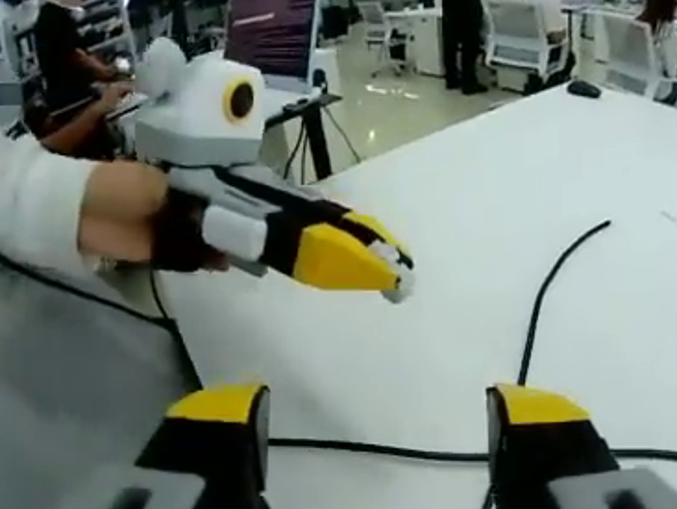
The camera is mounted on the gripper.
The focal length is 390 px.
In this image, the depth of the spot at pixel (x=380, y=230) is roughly 0.22 m.
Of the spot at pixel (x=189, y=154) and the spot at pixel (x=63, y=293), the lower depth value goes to the spot at pixel (x=189, y=154).
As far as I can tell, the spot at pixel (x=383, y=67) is 4.23 m from the camera.
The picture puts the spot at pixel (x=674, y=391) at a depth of 0.23 m.
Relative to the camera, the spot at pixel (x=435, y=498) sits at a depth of 0.23 m.
